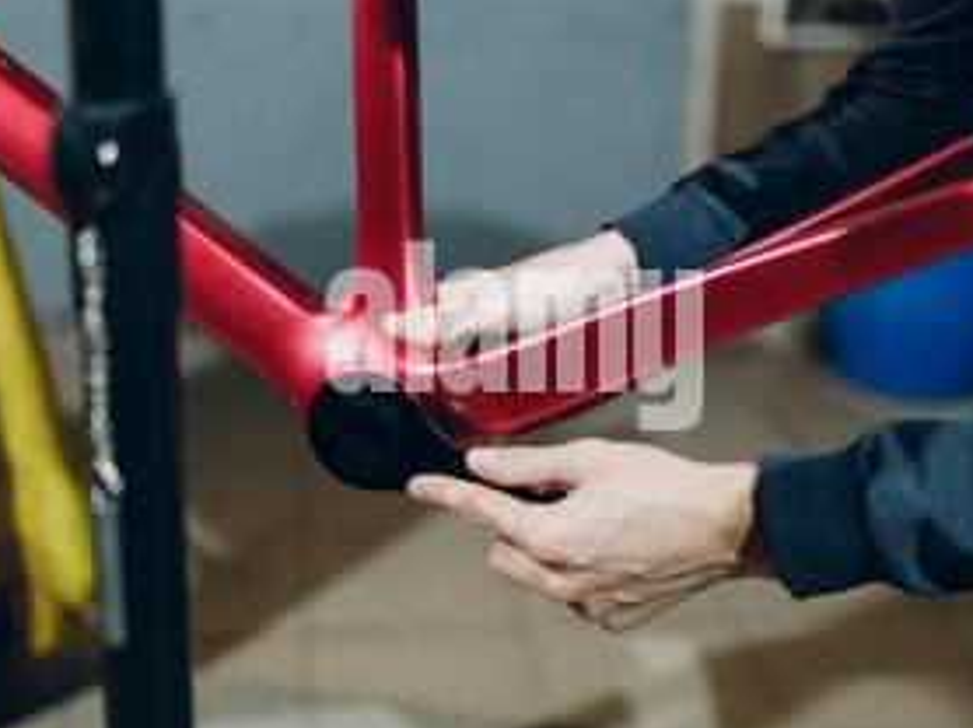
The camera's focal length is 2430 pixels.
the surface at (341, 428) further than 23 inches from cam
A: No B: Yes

B

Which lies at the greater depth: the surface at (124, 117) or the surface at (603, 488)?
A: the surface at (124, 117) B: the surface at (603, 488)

B

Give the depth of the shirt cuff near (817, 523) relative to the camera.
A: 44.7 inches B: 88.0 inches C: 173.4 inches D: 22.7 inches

A

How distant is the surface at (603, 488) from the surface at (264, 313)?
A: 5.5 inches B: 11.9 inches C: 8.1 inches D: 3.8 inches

C

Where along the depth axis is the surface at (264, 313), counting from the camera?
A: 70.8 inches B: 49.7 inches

B

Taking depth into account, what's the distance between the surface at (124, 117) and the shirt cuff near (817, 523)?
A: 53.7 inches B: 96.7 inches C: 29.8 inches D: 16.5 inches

D

